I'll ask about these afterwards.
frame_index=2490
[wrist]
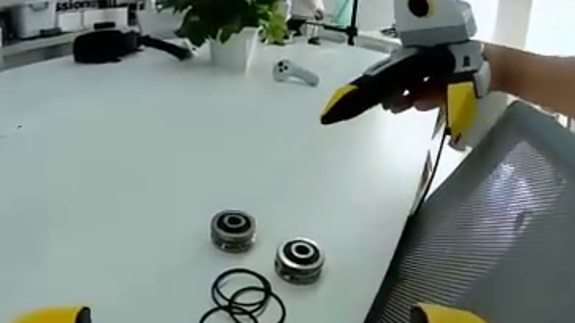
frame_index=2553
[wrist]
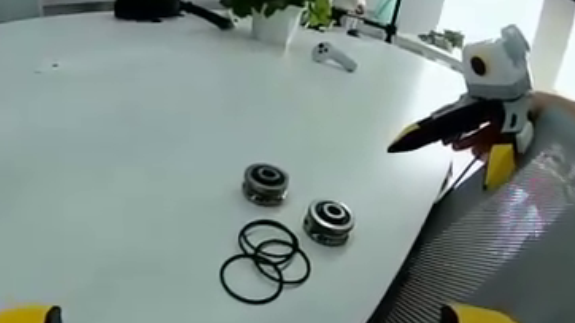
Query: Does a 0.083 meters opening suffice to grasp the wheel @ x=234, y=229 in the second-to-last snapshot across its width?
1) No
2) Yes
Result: 2) Yes
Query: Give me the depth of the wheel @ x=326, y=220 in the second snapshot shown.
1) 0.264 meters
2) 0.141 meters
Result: 1) 0.264 meters
